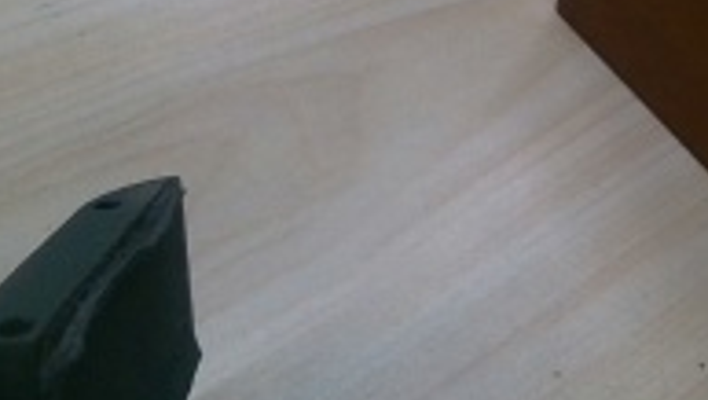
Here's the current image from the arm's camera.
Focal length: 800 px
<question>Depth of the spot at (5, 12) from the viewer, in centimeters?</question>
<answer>roughly 16.9 cm</answer>
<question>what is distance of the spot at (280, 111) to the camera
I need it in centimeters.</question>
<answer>roughly 16.1 cm</answer>
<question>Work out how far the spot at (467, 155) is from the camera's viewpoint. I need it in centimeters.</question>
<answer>roughly 15.9 cm</answer>
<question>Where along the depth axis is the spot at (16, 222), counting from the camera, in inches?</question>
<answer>roughly 5.7 in</answer>
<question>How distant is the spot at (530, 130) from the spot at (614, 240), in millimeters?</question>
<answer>roughly 29 mm</answer>
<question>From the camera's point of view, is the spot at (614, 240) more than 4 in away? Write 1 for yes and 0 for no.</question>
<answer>1</answer>
